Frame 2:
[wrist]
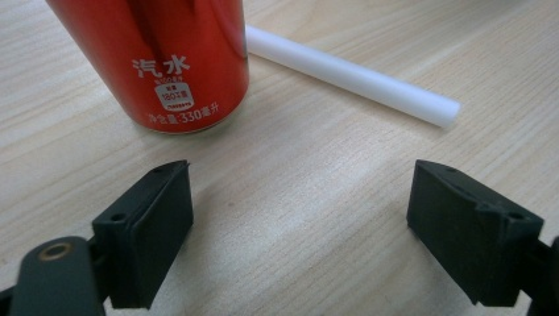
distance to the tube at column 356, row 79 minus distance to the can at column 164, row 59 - 4.3 centimetres
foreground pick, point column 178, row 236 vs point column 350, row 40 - Point column 178, row 236
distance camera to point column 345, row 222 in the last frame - 10.4 centimetres
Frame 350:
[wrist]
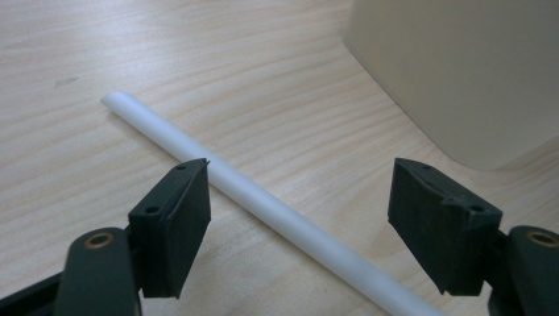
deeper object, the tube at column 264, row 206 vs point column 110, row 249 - The tube at column 264, row 206
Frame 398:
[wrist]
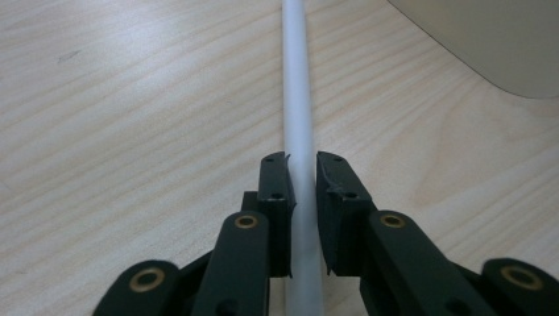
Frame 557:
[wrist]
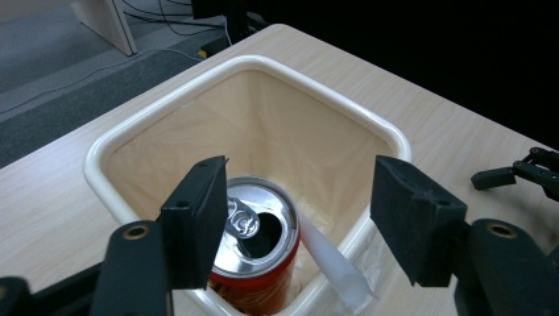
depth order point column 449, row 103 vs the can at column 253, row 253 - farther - Point column 449, row 103
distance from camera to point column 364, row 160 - 22.1 centimetres
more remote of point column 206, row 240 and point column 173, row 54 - Point column 173, row 54
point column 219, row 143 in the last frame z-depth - 26.7 centimetres
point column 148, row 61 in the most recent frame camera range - 150.8 centimetres
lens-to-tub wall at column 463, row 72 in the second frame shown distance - 13.7 centimetres
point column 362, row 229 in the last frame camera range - 14.9 centimetres
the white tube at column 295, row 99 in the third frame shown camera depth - 12.0 centimetres
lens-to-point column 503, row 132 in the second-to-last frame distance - 13.1 centimetres
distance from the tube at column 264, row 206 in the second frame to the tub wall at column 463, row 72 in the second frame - 11.5 centimetres
